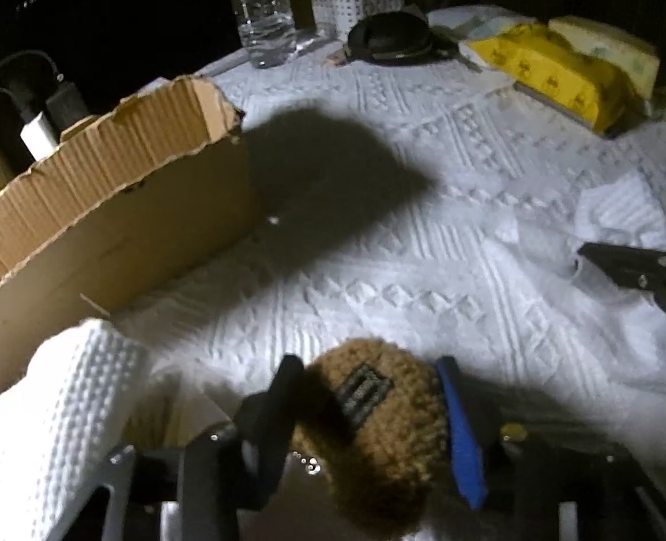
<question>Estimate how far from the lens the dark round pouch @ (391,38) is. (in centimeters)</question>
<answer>Approximately 28.2 centimeters.</answer>
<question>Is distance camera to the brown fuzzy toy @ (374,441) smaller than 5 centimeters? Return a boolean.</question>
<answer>False</answer>
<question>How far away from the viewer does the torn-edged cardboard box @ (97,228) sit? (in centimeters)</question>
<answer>Approximately 12.8 centimeters.</answer>
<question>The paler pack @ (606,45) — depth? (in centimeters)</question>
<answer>Approximately 21.0 centimeters.</answer>
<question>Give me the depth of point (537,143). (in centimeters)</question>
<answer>Approximately 22.0 centimeters.</answer>
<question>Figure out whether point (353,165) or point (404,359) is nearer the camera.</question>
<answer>Point (404,359).</answer>
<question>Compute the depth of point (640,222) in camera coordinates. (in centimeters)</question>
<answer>Approximately 10.4 centimeters.</answer>
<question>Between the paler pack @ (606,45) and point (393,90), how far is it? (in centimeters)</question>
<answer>Approximately 22.9 centimeters.</answer>
